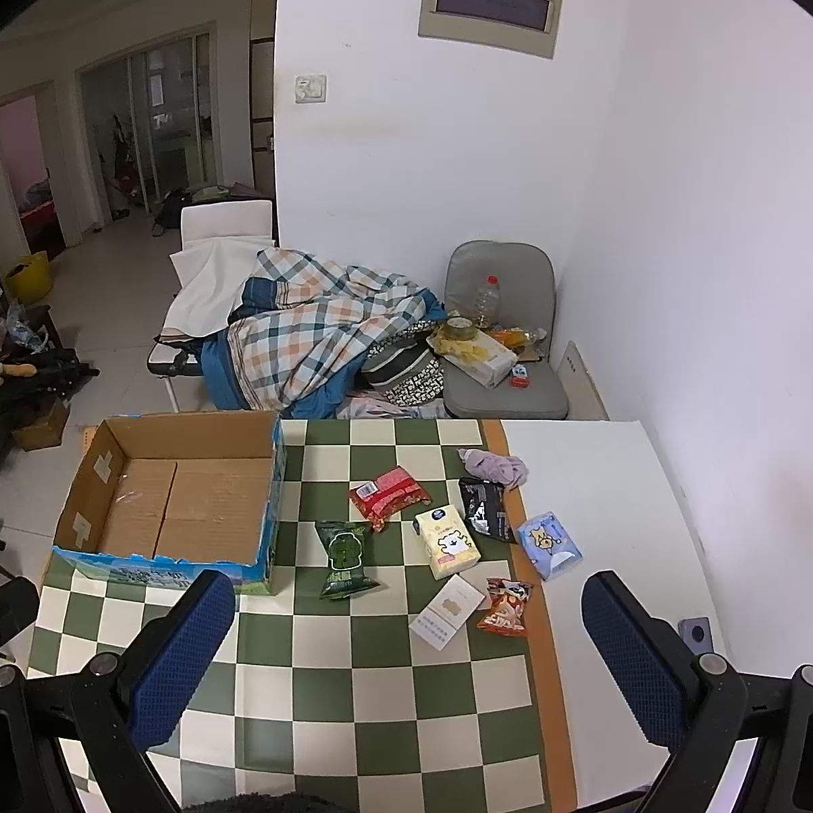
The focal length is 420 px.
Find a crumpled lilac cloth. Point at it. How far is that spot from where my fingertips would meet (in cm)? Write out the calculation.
Where the fingertips would meet: pixel (409, 571), depth: about 12.9 cm
Crumpled lilac cloth: pixel (496, 466), depth: about 65.9 cm
Forward = object depth - fingertip depth = 65.9 - 12.9 = 53.0 cm
Right of the fingertips: about 14.4 cm
Down from the fingertips: about -2.0 cm
Straight-line distance = sqrt(forward^2 + right^2 + down^2) = sqrt(53.0^2 + 14.4^2 + (-2.0)^2) = 55.0 cm
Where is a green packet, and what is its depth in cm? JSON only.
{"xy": [344, 560], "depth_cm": 53.8}
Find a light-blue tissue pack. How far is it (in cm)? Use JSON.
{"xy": [550, 543], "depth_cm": 60.2}
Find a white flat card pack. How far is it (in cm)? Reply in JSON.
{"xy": [447, 611], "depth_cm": 54.5}
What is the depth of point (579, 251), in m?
1.134
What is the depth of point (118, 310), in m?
2.159
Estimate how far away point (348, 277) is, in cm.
126.6
